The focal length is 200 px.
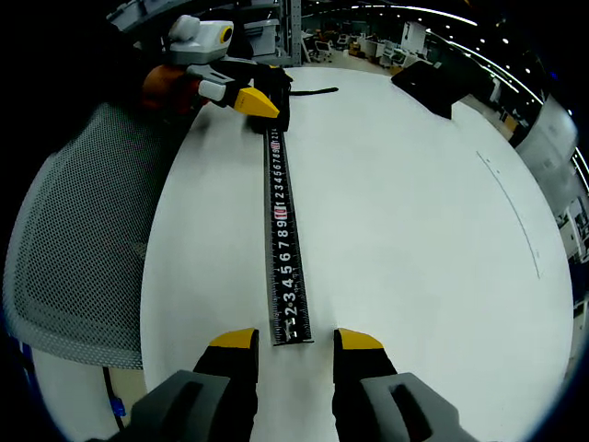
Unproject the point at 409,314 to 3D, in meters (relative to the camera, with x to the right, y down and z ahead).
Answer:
(0.094, 0.068, 0.133)

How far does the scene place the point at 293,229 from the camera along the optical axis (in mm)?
148

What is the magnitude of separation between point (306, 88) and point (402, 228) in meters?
0.342

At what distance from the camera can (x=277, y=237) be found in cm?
13.7

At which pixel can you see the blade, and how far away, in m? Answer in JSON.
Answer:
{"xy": [281, 231], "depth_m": 0.142}

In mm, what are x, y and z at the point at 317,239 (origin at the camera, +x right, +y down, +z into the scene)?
(17, 6, 165)

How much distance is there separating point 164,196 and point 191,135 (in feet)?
0.419

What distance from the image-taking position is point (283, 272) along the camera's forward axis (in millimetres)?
122

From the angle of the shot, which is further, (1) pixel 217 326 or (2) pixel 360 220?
(2) pixel 360 220

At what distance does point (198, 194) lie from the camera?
0.191 meters

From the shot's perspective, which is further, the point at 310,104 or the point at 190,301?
the point at 310,104

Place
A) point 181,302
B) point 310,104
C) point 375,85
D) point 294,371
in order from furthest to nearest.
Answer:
point 375,85 > point 310,104 > point 181,302 > point 294,371

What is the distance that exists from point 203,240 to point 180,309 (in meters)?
0.066

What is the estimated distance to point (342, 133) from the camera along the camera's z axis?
23.6 centimetres

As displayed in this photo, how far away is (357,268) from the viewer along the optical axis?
15.3cm

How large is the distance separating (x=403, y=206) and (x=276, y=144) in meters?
0.156

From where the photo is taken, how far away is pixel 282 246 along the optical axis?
0.438 ft

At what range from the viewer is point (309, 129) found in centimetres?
24.2
